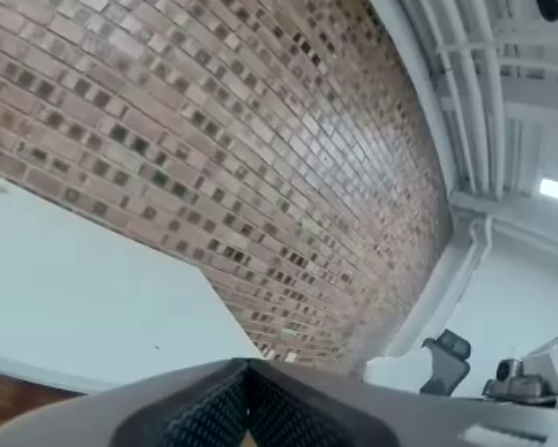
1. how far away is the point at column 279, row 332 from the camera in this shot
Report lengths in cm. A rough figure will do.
Its depth is about 136 cm.
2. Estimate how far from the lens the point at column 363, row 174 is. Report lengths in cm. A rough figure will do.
Looks like 138 cm.
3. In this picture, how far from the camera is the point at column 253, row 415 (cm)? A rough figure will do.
The camera is 9 cm from the point at column 253, row 415.
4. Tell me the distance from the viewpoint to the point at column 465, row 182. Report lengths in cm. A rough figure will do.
252 cm.
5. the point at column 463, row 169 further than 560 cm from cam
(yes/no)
No
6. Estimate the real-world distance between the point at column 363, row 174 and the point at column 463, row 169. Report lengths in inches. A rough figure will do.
Just about 76 in.
